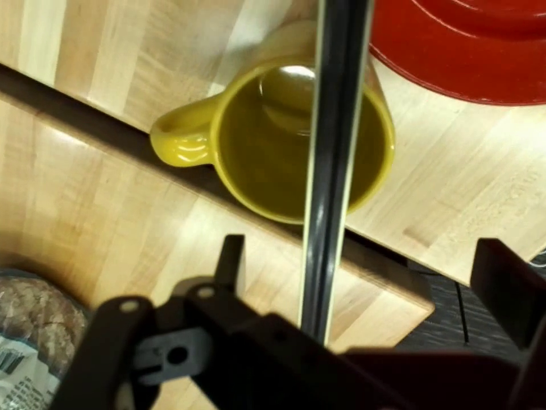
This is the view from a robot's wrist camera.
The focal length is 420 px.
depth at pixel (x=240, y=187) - 0.222 m
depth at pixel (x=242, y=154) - 0.239 m
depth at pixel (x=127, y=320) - 0.100 m
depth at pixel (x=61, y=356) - 0.416 m
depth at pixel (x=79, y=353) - 0.090 m
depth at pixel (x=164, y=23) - 0.282 m
